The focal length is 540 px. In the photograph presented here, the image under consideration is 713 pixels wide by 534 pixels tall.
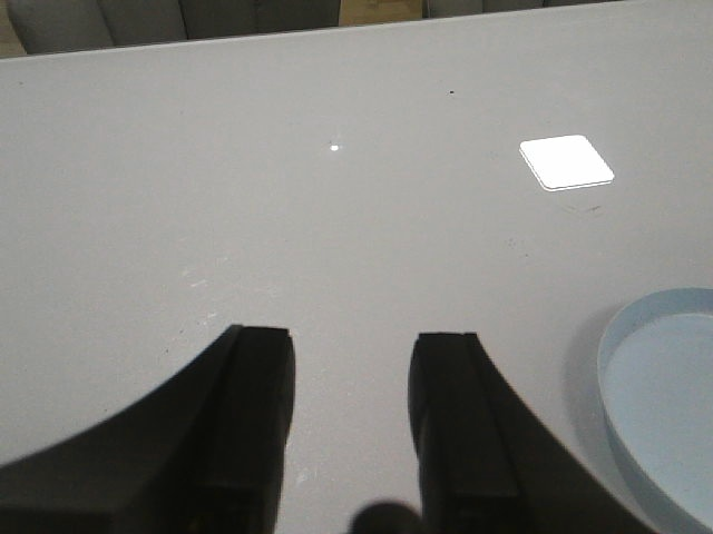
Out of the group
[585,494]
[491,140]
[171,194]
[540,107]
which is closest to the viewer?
[585,494]

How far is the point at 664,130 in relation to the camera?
1.896 feet

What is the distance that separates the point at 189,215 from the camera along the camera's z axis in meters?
0.493

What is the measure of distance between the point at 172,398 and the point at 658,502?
33.1 cm

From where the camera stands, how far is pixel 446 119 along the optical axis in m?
0.598

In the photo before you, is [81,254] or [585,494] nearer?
[585,494]

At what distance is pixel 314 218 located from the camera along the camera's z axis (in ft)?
1.602

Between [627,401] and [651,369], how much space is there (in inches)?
1.34

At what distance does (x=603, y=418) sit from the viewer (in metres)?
0.355

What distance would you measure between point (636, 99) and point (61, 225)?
60.9 centimetres

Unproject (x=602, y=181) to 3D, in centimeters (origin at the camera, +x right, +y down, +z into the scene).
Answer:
(23.2, -5.7, 52.1)

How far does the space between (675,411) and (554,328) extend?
0.090 meters

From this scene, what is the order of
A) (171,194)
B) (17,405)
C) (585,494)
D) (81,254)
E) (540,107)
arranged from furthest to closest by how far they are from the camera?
1. (540,107)
2. (171,194)
3. (81,254)
4. (17,405)
5. (585,494)

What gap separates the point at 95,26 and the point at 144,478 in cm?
96.8

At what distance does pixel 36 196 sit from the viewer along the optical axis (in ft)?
1.684

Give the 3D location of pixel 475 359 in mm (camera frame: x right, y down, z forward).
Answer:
(23, 23, 105)

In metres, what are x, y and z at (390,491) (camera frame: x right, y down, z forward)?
(0.020, 0.147, 0.324)

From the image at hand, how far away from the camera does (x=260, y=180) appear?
0.526 metres

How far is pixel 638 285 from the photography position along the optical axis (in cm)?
43.3

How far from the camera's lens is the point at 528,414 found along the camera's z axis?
0.089m

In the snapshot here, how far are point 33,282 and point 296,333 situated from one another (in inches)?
8.63

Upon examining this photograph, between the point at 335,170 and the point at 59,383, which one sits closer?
the point at 59,383

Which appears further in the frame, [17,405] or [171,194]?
[171,194]
